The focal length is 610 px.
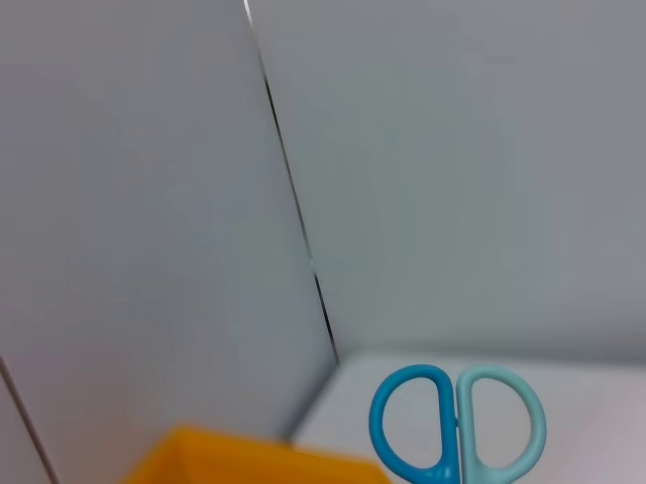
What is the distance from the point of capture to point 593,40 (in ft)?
1.809

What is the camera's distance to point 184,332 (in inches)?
21.60

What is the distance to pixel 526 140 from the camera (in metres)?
0.609

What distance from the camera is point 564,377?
0.648 meters

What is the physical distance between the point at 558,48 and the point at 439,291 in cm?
28.9

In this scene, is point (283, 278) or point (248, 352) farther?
point (283, 278)

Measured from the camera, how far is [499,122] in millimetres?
612

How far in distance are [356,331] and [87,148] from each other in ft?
1.420

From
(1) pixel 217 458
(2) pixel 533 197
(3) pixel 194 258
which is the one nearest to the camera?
(1) pixel 217 458

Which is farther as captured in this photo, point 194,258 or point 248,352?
point 248,352

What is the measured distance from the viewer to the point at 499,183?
2.090ft

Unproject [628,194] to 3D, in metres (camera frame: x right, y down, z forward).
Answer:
(0.300, -0.049, 0.596)

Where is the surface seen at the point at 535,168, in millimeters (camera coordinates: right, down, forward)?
(219, -76, 617)

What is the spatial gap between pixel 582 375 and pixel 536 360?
0.063 metres

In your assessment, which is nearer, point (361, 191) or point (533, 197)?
point (533, 197)

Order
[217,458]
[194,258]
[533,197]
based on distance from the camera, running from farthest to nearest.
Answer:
[533,197], [194,258], [217,458]

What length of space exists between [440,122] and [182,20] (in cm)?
27.1

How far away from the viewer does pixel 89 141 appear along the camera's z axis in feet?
1.520

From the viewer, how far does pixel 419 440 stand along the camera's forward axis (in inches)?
24.13

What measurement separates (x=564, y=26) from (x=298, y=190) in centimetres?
32.7

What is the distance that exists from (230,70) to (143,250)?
0.226 m

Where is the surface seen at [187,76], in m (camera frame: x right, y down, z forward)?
(-0.118, -0.155, 0.568)

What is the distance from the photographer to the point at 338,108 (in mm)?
669
